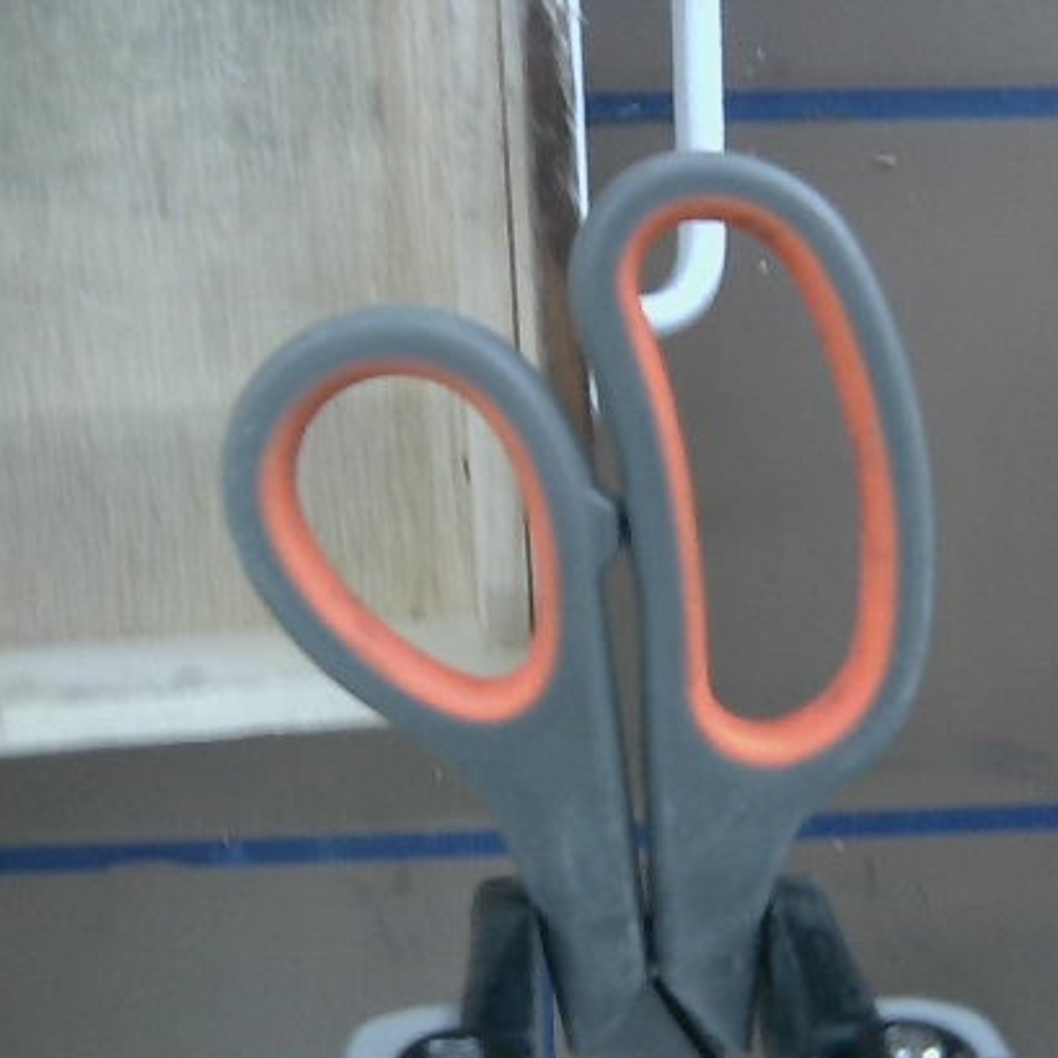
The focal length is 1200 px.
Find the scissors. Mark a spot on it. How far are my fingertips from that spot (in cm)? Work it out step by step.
Where the fingertips would meet: at (648, 954), depth ≈ 16.0 cm
Scissors: at (653, 971), depth ≈ 15.2 cm
Forward = object depth - fingertip depth = 15.2 - 16.0 = -0.8 cm
Right of the fingertips ≈ 0.0 cm
Down from the fingertips ≈ -0.1 cm
Straight-line distance = √(forward² + right² + down²) = √((-0.8)² + 0.0² + (-0.1)²) = 0.8 cm
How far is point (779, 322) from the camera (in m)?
0.40
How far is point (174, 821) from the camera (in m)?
0.42
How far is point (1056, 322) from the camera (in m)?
0.41
